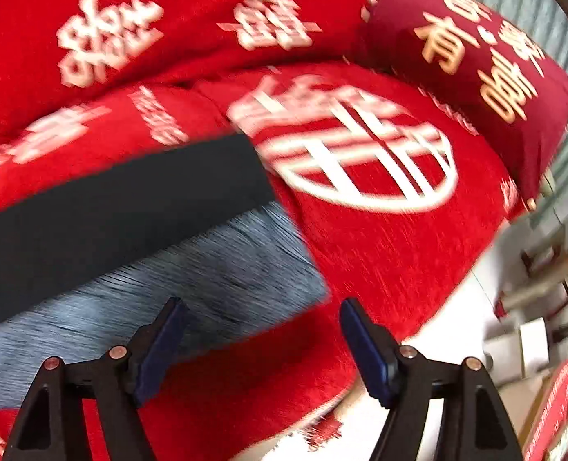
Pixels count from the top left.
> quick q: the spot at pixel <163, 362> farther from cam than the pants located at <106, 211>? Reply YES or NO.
NO
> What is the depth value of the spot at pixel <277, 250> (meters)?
Its depth is about 0.160 m.
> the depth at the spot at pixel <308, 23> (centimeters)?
Approximately 39.3 cm.
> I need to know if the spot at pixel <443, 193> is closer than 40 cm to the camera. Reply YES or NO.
YES
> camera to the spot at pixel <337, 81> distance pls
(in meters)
Its depth is about 0.390 m.
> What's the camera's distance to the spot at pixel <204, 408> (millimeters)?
Around 127 mm.
